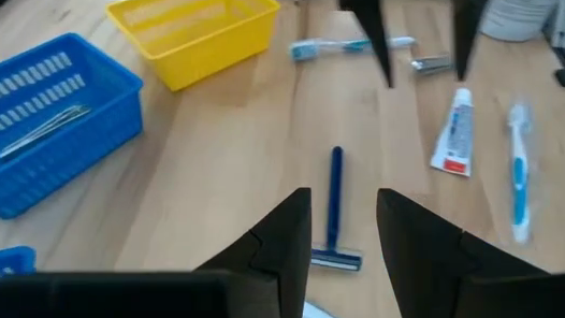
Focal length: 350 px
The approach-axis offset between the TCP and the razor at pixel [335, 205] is 15.8 cm.
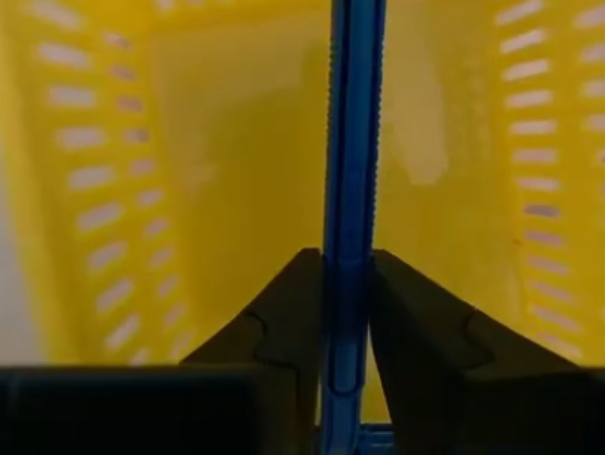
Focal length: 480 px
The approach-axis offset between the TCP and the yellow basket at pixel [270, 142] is 2.6 cm.
